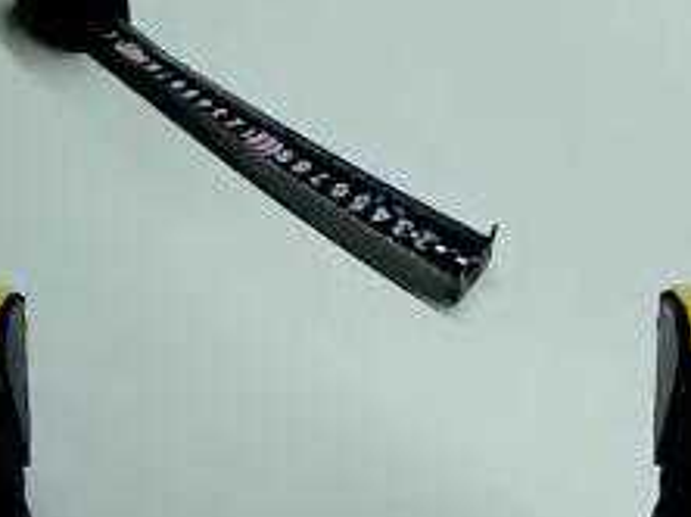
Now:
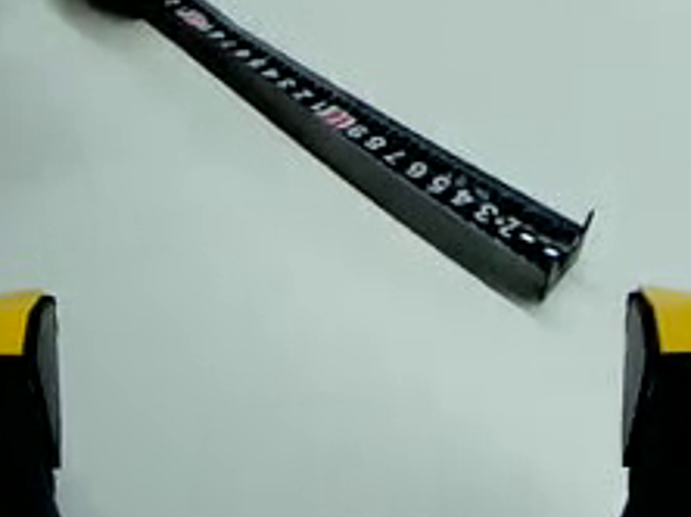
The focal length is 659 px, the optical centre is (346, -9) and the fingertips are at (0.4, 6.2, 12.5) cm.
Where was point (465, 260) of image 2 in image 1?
[386, 270]
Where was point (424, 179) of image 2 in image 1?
[346, 198]
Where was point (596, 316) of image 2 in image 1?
[512, 318]
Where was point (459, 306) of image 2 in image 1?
[382, 313]
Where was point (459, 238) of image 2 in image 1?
[378, 251]
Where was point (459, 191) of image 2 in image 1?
[377, 208]
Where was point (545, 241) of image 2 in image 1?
[456, 251]
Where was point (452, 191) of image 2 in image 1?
[372, 209]
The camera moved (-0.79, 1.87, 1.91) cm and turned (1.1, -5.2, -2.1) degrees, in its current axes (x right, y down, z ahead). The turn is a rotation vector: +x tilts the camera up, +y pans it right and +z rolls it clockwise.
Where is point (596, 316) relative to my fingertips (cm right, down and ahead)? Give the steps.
Same point in image 1: (512, 318)
Lens distortion: too large to triangulate
Depth: about 17.5 cm
Right of the camera: about 7.7 cm
Down from the camera: about 10.0 cm
From the fingertips = (right, down, depth) - fingertips = (7.7, 10.0, 17.5) - (0.4, 6.2, 12.5) = (7.3, 3.8, 5.0) cm
If I closed now, would that point be between the fingertips? no
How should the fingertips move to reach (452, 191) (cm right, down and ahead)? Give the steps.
Same point in image 1: (372, 209)
Lens distortion: small
With the camera's turn undone = (372, 209) rotated by (-1.1, 5.2, 2.1) degrees = (424, 227)
Shift in y = 227 - 191 = 36 px
Pixels from centre = 227 - (-9) = 236 px
Depth = (focal length * move down - pixels from centre * move ahead) / shift = (659 * 1.87 - 236 * 1.91) / 36 = (1232.33 - 450.76) / 36 = 781.57 / 36 = 21.7 cm
Right of the camera: about 3.6 cm
Down from the camera: about 6.8 cm
From the fingertips = (right, down, depth) - fingertips = (3.6, 6.8, 21.7) - (0.4, 6.2, 12.5) = (3.2, 0.6, 9.2) cm
If I closed now, would that point be between the fingertips? no
